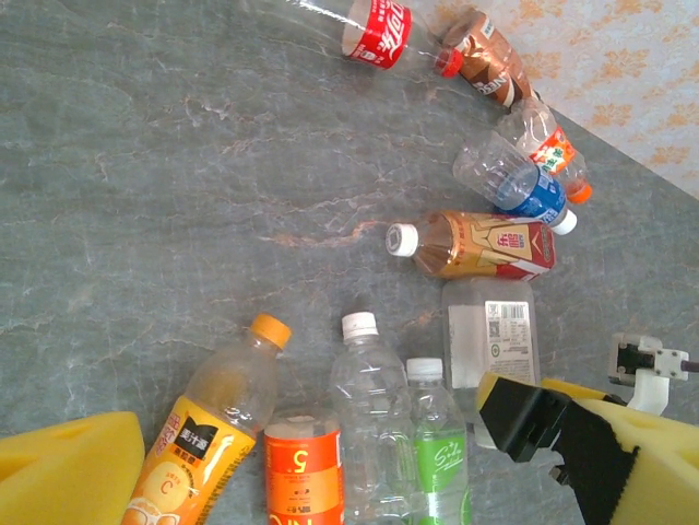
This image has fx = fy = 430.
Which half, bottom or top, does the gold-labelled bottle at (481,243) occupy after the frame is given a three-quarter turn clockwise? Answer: Top.
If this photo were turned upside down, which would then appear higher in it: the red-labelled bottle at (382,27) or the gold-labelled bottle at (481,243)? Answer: The gold-labelled bottle.
